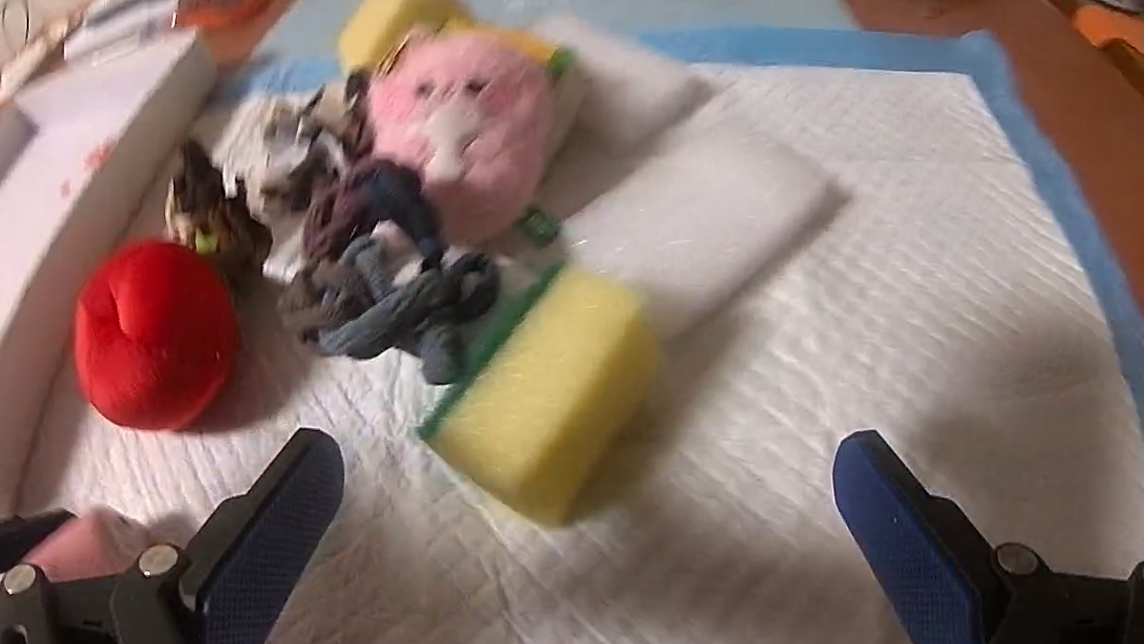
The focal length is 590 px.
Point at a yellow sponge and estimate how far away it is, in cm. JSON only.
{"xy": [527, 425], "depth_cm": 12.5}
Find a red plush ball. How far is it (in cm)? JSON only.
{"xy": [156, 331], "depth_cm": 14.4}
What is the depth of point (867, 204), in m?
0.22
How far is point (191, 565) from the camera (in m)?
0.06
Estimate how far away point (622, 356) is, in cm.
13.8
